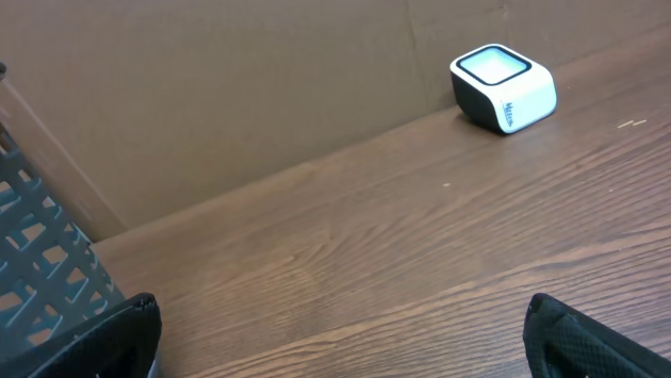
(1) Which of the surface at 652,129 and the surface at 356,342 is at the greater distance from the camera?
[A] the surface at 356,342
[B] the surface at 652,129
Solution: [B] the surface at 652,129
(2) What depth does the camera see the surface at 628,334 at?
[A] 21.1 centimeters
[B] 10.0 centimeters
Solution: [A] 21.1 centimeters
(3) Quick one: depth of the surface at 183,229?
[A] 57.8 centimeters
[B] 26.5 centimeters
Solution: [A] 57.8 centimeters
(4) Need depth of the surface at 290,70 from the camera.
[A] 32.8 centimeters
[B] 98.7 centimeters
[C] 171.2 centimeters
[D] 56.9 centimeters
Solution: [D] 56.9 centimeters
